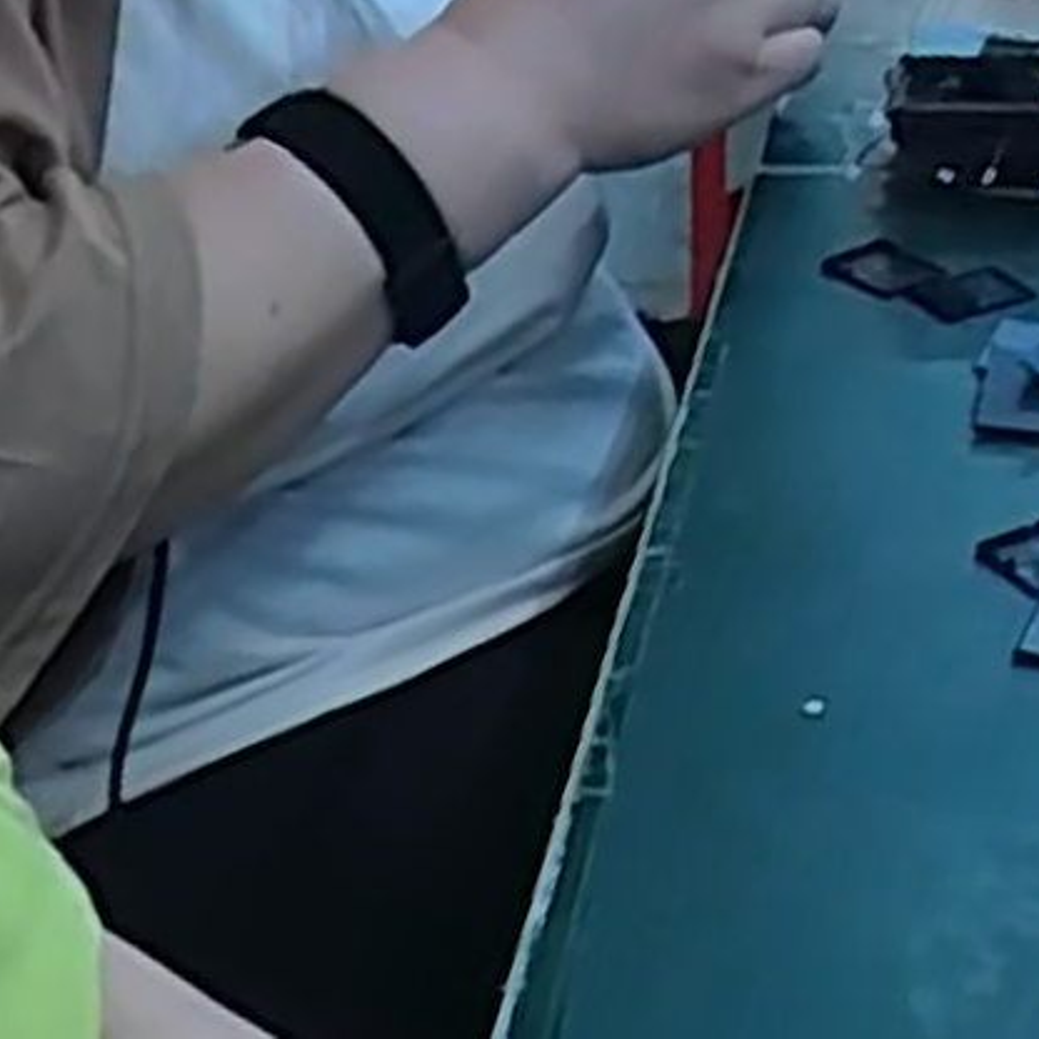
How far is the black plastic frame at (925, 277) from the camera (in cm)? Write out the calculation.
Opposite edges: (832, 254), (1026, 303)
Actual span ≈ 5.9 cm
Span in pixels = √((1026 − 832)² + (303 − 254)²) = 200 px
Focal length ≈ 1960 px
Depth = focal length × actual span ÷ span in pixels = 1960 × 5.9 ÷ 200 = 57.8 cm
